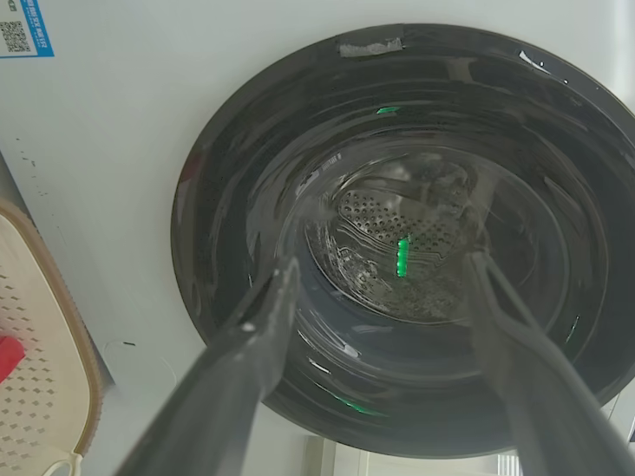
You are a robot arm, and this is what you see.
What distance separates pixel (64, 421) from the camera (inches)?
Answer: 19.4
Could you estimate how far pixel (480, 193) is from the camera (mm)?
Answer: 391
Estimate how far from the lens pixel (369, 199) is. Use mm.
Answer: 432
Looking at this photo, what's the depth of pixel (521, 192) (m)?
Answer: 0.358
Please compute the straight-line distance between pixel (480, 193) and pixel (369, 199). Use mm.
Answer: 111
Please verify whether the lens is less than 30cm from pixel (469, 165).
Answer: no
